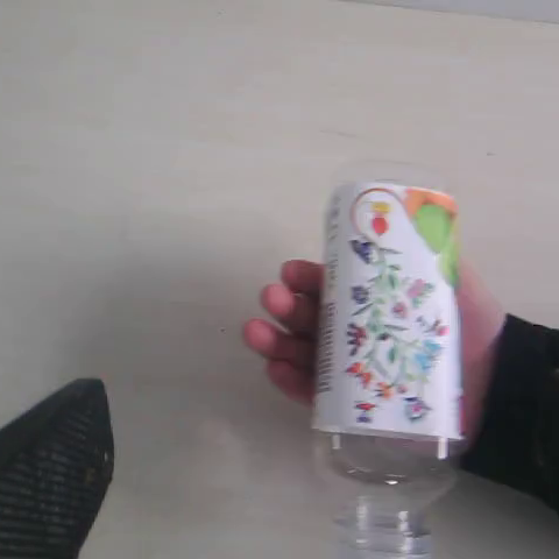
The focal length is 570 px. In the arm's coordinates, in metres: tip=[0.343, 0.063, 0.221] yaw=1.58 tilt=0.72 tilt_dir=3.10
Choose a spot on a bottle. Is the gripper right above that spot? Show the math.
Bottle: at (391, 320)
Spot straight below the gripper: (290, 453)
Offset right in the picture ≈ 0.032 m
Offset up in the picture ≈ 0.044 m
Picture right, in the arm's axes = (cos(yaw), sin(yaw)) = (cos(1.58), sin(1.58)) = (-0.009, 1.000)
Picture up, in the arm's axes = (-sin(yaw), cos(yaw)) = (-1.000, -0.009)
Move = offset right * picture right + offset up * picture up = 0.032 * (-0.009, 1.000) + 0.044 * (-1.000, -0.009) = (-0.044, 0.032) m
Goal = tip + move = (0.343, 0.063) + (-0.044, 0.032) = (0.299, 0.095) m
Length of the move = sqrt((-0.044)^2 + 0.032^2) = 0.054 m
Lined up (within 0.02 m)? 0.054 >= 0.02, so no
